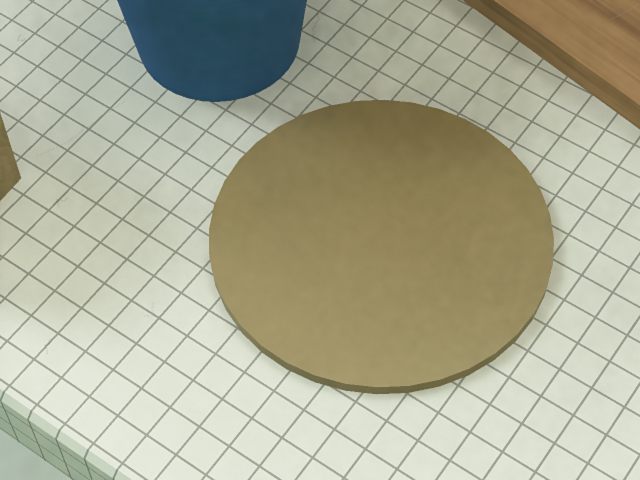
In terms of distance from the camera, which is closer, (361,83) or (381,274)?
(381,274)

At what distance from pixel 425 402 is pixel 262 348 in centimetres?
4.6

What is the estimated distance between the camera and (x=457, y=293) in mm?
384

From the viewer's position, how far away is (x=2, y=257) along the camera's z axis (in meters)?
0.398

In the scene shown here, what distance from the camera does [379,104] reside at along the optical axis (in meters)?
0.422

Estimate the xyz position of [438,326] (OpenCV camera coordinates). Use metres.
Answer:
(0.032, 0.023, 0.379)

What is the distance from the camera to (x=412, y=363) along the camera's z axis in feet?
1.222

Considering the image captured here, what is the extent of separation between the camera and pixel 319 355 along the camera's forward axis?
0.374m

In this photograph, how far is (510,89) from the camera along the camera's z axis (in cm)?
43.0

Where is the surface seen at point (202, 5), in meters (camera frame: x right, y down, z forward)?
(-0.032, -0.064, 0.383)

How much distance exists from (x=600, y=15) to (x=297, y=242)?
0.403 ft

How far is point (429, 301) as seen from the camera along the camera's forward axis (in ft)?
1.257

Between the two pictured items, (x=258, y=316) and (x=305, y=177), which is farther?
(x=305, y=177)

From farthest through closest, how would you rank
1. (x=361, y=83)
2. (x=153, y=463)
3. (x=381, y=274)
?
(x=361, y=83) → (x=381, y=274) → (x=153, y=463)

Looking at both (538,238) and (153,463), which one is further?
(538,238)

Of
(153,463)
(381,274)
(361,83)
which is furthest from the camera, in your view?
(361,83)

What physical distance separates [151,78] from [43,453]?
12.1cm

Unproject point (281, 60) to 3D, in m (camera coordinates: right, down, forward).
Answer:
(-0.012, -0.054, 0.424)

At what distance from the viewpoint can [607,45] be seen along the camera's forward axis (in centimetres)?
42.6

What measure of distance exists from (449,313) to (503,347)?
0.017m

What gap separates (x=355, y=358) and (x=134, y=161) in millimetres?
95

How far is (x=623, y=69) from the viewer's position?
1.381 ft

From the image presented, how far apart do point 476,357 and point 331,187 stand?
6.8cm
